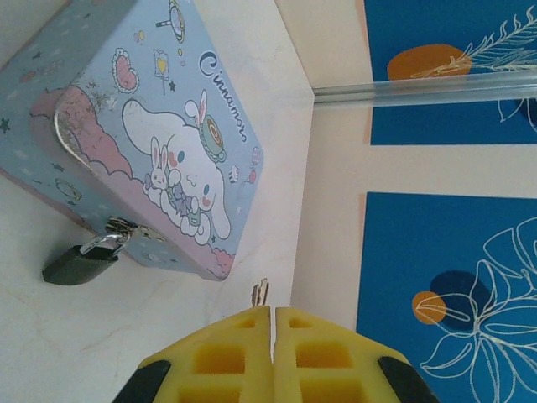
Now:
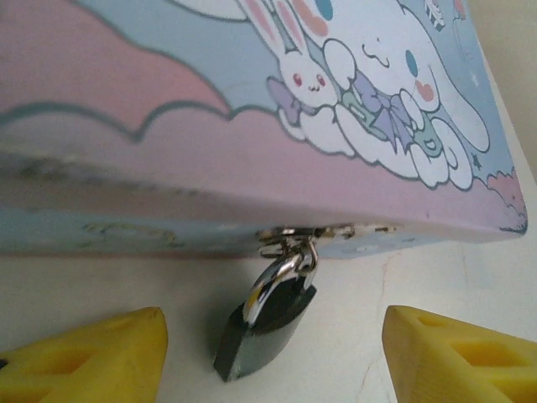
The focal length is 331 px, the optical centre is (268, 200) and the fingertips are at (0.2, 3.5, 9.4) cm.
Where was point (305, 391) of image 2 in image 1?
[77, 317]
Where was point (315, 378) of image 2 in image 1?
[88, 314]
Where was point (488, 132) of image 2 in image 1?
[230, 233]
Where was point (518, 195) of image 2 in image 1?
[228, 265]
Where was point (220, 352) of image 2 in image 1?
[52, 264]
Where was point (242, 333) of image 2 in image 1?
[76, 254]
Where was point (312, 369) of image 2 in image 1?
[89, 308]
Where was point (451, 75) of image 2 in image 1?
[225, 202]
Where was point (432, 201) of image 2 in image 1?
[180, 238]
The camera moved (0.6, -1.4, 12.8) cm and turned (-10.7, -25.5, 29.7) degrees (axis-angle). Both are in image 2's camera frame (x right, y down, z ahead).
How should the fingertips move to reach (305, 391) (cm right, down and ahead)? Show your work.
Match in image 1: (77, 317)
Lens distortion: small
With the camera's turn undone = (77, 317) rotated by (10.7, 25.5, -29.7) degrees = (295, 277)
Shift in y = 277 - 391 = -114 px
Pixels from centre = 277 - 200 = 77 px
Depth = (focal length × move down - pixels from centre × move ahead) / shift = (331 × (-1.4) - 77 × 12.8) / (-114) = (-463.4 - 985.6) / (-114) = -1449 / (-114) = 12.7 cm
Right of the camera = (x - centre x) × depth / focal length = (305 - 268) × 12.7 / 331 = 1.4 cm
Down from the camera = (y - centre y) × depth / focal length = (391 - 200) × 12.7 / 331 = 7.3 cm
From the fingertips = (right, down, depth) - fingertips = (1.4, 7.3, 12.7) - (0.2, 3.5, 9.4) = (1.2, 3.8, 3.3) cm
Would closing now pinch that exact spot? no
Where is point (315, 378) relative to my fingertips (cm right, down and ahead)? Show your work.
Match in image 1: (88, 314)
Lens distortion: small
With the camera's turn undone = (88, 314) rotated by (10.7, 25.5, -29.7) degrees = (302, 271)
Shift in y = 271 - 378 = -107 px
Pixels from centre = 271 - 200 = 71 px
Depth = (focal length × move down - pixels from centre × move ahead) / shift = (331 × (-1.4) - 71 × 12.8) / (-107) = (-463.4 - 908.8) / (-107) = -1372.2 / (-107) = 12.8 cm
Right of the camera = (x - centre x) × depth / focal length = (315 - 268) × 12.8 / 331 = 1.8 cm
Down from the camera = (y - centre y) × depth / focal length = (378 - 200) × 12.8 / 331 = 6.9 cm
From the fingertips = (right, down, depth) - fingertips = (1.8, 6.9, 12.8) - (0.2, 3.5, 9.4) = (1.6, 3.4, 3.4) cm
Would closing now pinch that exact spot? no
